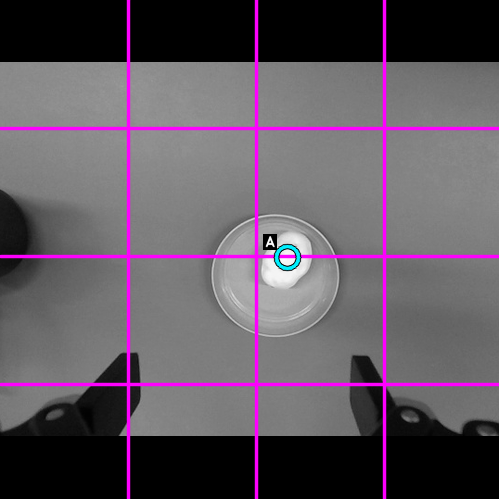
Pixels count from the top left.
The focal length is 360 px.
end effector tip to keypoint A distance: 14.2 in.
